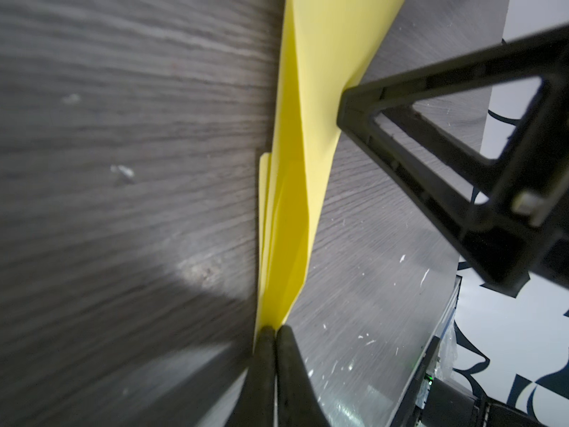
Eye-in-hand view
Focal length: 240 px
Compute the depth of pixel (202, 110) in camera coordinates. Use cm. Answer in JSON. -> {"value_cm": 5.9}
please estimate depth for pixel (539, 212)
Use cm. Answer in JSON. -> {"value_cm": 6.5}
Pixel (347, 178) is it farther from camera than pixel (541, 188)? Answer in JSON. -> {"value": true}
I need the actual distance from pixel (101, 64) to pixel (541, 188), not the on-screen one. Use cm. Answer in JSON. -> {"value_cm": 10.5}
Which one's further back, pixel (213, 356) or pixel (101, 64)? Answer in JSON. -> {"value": "pixel (213, 356)"}
